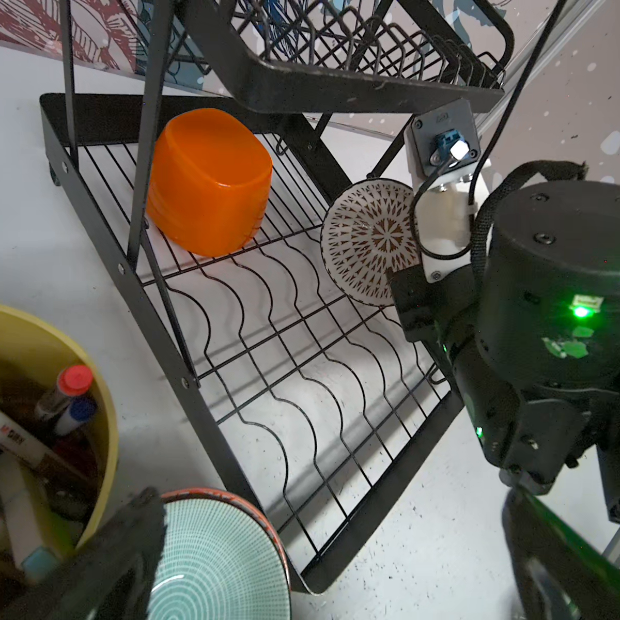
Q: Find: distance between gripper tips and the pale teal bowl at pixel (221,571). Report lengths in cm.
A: about 16.7 centimetres
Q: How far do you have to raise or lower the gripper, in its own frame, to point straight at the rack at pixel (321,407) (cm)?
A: down: 15.6 centimetres
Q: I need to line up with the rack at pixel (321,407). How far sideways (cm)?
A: left: 0.7 centimetres
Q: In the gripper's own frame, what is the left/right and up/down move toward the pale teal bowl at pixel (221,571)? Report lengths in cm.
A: left: 6.5 centimetres, down: 14.2 centimetres
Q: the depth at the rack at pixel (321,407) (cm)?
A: about 34.8 centimetres
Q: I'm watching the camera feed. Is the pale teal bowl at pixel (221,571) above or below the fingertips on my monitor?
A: below
